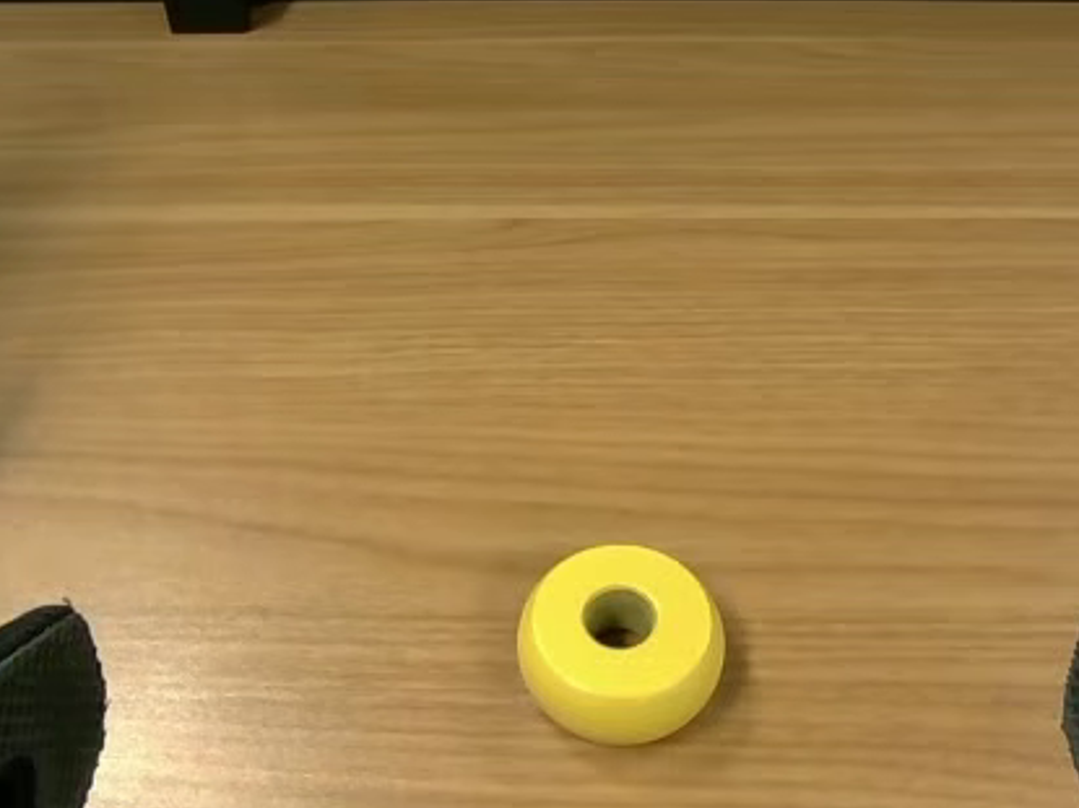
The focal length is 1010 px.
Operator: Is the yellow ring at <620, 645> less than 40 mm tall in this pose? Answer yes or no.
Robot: yes
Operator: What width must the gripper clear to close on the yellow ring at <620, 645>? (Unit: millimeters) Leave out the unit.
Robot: 48
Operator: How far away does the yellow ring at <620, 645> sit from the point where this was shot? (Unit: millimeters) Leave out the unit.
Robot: 247
